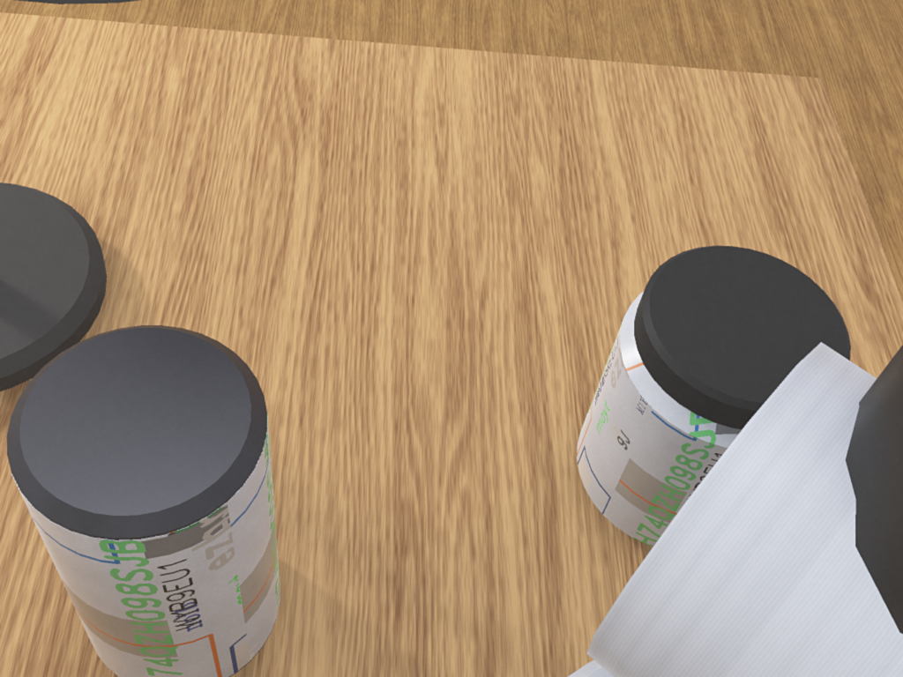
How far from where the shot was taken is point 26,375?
0.402 m

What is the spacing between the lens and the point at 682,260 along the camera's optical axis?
0.349 meters

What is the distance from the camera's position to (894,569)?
6.27 inches

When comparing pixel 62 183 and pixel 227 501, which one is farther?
pixel 62 183

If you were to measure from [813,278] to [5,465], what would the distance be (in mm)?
367

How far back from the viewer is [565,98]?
55.4 centimetres

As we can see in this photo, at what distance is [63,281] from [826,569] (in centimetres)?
34.3

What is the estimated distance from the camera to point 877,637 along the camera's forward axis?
0.525 feet

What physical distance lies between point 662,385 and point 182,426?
153 mm

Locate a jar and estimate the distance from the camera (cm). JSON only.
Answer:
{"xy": [695, 376], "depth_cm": 31.9}

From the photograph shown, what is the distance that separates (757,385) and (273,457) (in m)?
0.187

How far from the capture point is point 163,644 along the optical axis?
11.95 inches

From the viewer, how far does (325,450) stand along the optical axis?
0.405m

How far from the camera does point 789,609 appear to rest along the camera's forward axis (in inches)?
6.50

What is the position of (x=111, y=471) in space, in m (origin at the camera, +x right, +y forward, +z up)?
(-0.085, 0.254, -0.033)

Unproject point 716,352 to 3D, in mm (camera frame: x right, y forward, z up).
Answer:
(85, 326, -4)

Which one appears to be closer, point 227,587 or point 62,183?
point 227,587

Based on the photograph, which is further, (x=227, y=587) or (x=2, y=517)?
(x=2, y=517)
